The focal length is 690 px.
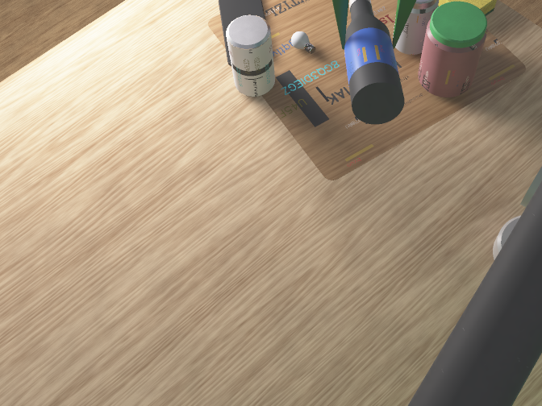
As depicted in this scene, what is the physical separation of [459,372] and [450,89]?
68.2 cm

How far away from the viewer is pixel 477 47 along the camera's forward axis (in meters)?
0.984

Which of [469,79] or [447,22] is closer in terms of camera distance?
[447,22]

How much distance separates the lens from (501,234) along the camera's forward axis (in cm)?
92.7

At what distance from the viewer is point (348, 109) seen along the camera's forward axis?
1082 millimetres

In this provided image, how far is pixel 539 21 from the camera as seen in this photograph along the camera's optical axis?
7.045ft

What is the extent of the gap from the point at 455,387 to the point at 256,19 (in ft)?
2.319

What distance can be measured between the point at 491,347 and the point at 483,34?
2.095 ft

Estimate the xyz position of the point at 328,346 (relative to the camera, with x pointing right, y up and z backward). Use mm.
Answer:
(75, -189, -904)

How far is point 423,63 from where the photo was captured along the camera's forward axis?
41.42 inches

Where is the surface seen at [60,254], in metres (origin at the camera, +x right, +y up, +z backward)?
(-0.306, -0.074, -0.994)

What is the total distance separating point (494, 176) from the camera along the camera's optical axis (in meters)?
1.008

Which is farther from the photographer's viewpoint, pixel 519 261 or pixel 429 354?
pixel 429 354

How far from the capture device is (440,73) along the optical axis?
1030 millimetres

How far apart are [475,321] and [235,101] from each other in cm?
70.8

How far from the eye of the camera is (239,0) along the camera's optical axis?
1197 millimetres
